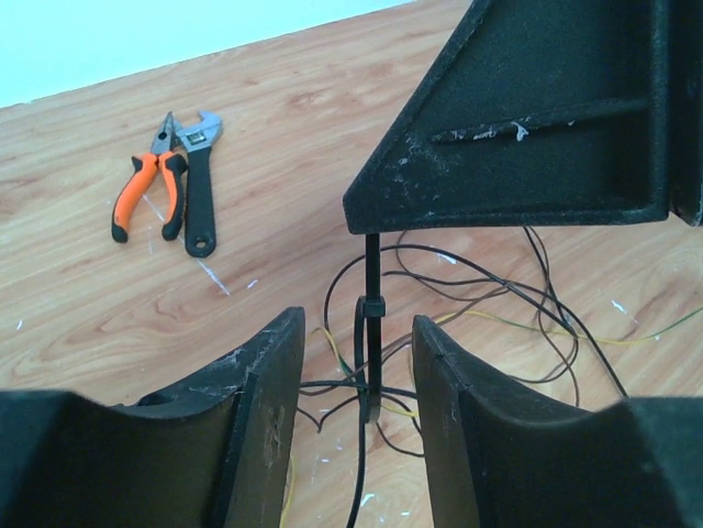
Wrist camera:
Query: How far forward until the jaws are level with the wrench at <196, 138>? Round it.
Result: About 28 cm
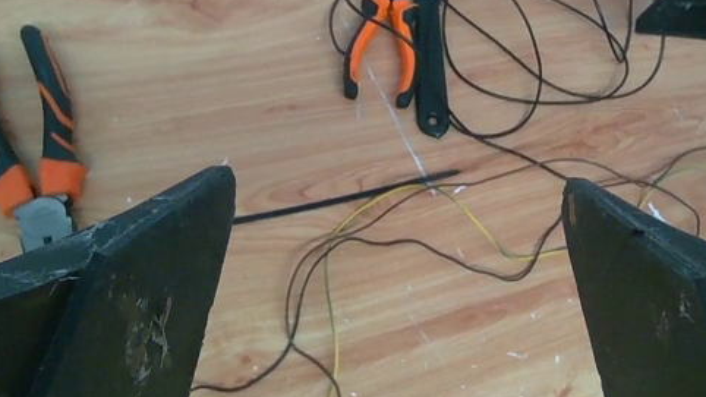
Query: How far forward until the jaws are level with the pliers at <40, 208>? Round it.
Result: About 9 cm
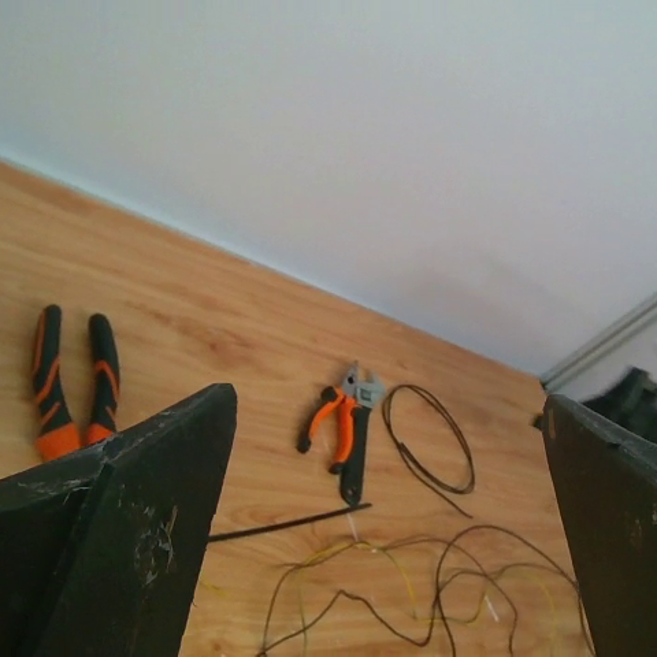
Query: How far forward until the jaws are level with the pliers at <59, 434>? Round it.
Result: About 9 cm
